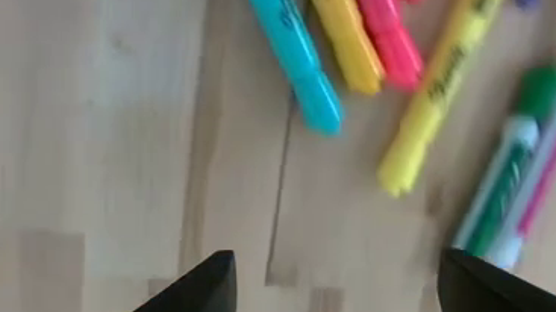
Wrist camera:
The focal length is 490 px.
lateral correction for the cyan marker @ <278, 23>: Left
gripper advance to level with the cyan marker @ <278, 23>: 12.1cm
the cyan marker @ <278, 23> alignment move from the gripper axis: 2.0cm to the left, 4.9cm up
